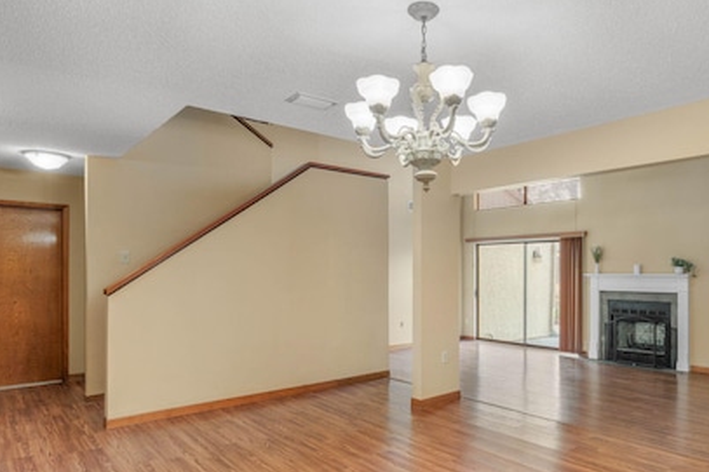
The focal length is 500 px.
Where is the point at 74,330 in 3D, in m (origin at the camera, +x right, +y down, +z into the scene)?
(-3.40, 1.20, 6.81)

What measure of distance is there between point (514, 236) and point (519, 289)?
1214 millimetres

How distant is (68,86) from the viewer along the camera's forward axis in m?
3.78

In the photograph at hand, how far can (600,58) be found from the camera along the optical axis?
9.24 ft

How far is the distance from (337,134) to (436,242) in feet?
5.02

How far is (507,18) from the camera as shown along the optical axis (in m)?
2.45

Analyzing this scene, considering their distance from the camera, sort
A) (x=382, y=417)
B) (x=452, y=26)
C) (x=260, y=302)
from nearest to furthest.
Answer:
(x=452, y=26) → (x=382, y=417) → (x=260, y=302)

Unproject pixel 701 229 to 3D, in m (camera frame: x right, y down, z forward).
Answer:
(4.74, -0.11, 6.18)

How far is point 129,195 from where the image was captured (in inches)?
248

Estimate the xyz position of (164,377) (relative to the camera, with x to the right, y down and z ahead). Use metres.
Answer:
(-1.76, 1.36, 5.06)

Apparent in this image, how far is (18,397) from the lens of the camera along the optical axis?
6058 mm

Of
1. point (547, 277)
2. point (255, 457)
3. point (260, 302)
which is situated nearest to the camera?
point (255, 457)

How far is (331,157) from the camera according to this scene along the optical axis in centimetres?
820

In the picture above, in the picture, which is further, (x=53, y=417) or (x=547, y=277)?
(x=547, y=277)

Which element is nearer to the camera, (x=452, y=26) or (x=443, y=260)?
(x=452, y=26)

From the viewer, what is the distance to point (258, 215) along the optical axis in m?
5.68

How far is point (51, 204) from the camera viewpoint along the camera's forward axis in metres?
6.86

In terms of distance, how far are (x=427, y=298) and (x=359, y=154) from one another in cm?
400

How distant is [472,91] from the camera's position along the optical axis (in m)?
3.50

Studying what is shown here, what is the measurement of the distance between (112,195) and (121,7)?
3956 millimetres

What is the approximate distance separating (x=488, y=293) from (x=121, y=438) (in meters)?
7.15

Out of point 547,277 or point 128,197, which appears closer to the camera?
point 128,197

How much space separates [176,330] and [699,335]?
6.49m
